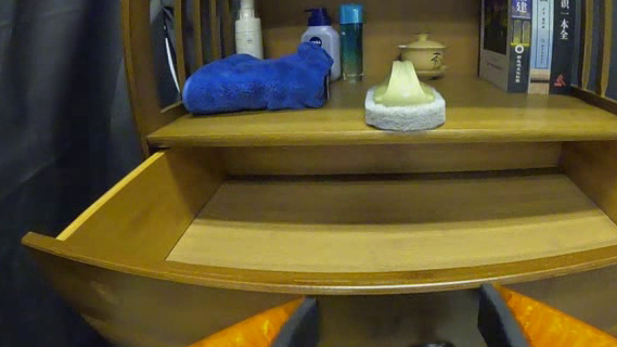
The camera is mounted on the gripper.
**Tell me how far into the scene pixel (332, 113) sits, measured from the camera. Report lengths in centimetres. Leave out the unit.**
37.8

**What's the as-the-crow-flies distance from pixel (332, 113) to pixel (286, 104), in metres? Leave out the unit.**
0.056

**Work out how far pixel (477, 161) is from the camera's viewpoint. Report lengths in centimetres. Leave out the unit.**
44.0

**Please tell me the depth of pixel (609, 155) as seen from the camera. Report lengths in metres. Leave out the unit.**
0.286

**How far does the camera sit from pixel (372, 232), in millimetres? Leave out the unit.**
360

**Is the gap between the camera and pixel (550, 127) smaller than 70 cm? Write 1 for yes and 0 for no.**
1

